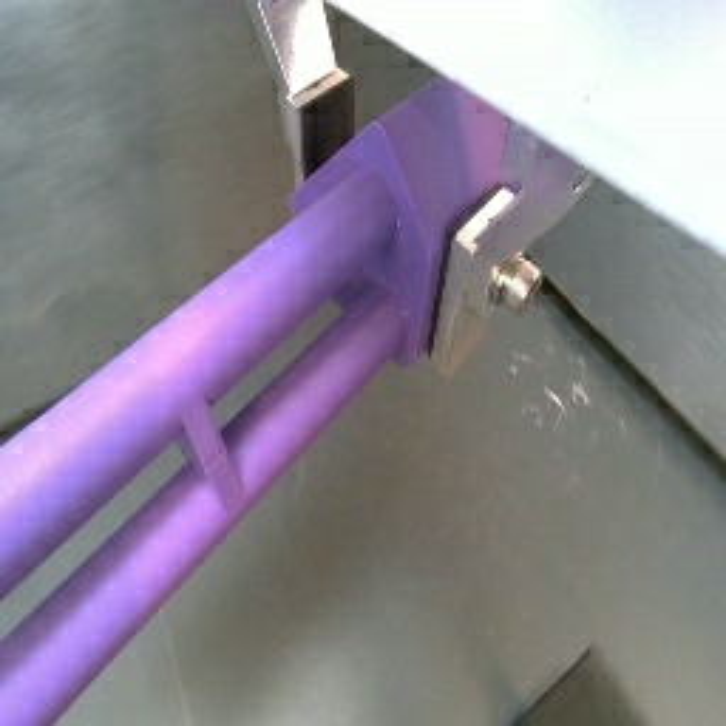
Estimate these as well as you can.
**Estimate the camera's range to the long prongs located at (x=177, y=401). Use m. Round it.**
In camera coordinates, the long prongs located at (x=177, y=401) has a depth of 0.09 m.

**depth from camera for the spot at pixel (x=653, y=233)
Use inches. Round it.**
Relative to the camera, the spot at pixel (x=653, y=233) sits at a depth of 9 in.

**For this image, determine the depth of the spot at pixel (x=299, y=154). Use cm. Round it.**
The distance from the camera to the spot at pixel (x=299, y=154) is 16 cm.

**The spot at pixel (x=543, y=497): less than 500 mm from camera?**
yes

